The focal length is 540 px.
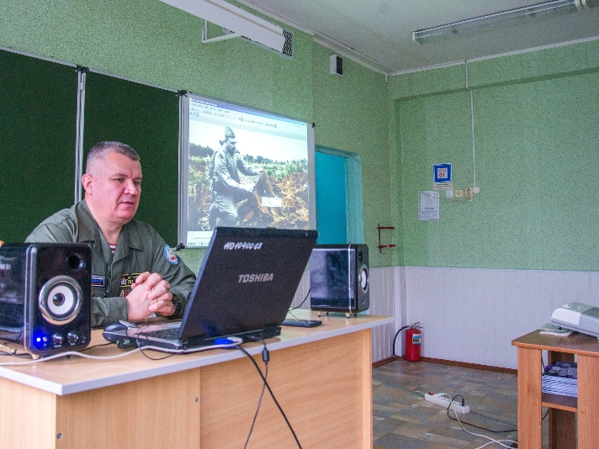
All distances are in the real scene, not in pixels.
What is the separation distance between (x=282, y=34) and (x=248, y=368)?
2462 mm

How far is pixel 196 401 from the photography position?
139cm

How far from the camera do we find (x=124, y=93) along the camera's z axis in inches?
120

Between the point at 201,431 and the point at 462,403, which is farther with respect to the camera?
the point at 462,403

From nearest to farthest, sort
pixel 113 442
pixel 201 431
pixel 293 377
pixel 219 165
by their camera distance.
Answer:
1. pixel 113 442
2. pixel 201 431
3. pixel 293 377
4. pixel 219 165

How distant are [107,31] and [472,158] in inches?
142

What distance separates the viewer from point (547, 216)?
487cm

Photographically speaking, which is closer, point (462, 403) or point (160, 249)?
point (160, 249)

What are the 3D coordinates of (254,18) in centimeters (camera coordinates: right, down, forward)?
(-26, -122, 320)

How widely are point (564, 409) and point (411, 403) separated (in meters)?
1.58

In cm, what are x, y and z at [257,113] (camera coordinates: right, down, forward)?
(-30, -80, 390)

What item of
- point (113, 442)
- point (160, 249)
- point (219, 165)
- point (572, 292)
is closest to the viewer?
point (113, 442)

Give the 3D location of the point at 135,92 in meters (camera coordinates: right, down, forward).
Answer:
(-0.94, -0.75, 3.11)

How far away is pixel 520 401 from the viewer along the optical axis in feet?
8.10

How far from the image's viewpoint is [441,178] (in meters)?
5.43

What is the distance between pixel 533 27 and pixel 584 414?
10.8 feet

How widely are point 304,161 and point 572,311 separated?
230cm

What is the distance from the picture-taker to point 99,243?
2.17 meters

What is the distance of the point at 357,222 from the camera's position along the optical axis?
5.12 meters

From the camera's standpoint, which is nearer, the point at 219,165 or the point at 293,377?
the point at 293,377

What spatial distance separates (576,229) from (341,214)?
81.1 inches

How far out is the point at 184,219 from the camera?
3380 mm

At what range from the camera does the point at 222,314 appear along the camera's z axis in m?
1.41
